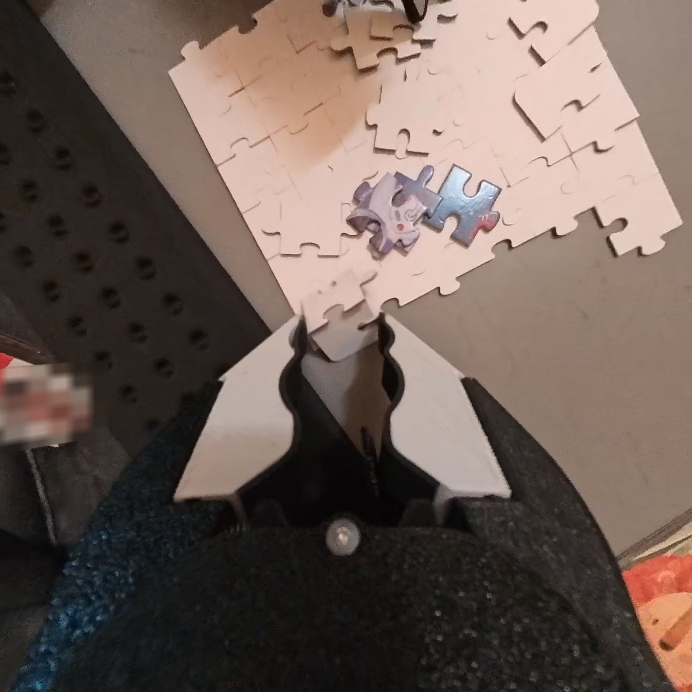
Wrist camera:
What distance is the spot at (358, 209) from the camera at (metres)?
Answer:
About 0.152 metres
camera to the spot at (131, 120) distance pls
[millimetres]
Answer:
About 157 millimetres
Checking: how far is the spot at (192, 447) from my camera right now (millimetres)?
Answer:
About 72 millimetres
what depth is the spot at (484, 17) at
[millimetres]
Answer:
About 140 millimetres
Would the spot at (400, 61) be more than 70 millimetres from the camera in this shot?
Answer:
Yes
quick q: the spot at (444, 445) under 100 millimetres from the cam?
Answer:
Yes
